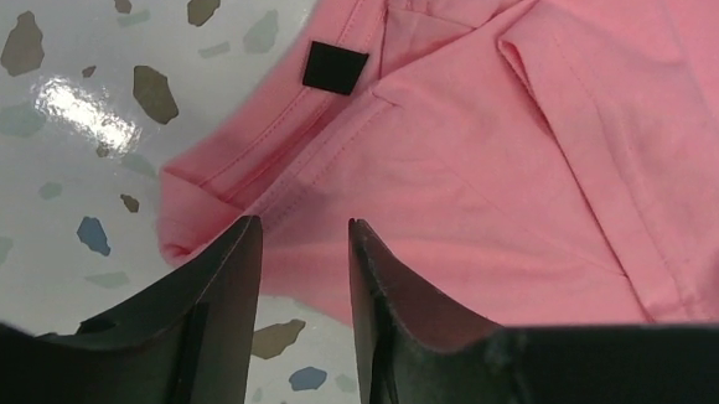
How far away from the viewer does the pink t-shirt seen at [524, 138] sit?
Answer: In camera coordinates, the pink t-shirt seen at [524, 138] has a depth of 18.8 cm.
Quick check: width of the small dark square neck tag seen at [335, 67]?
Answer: To fit around the small dark square neck tag seen at [335, 67], the fingers should spread 1.8 cm.
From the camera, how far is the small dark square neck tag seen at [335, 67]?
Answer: In camera coordinates, the small dark square neck tag seen at [335, 67] has a depth of 17.1 cm.
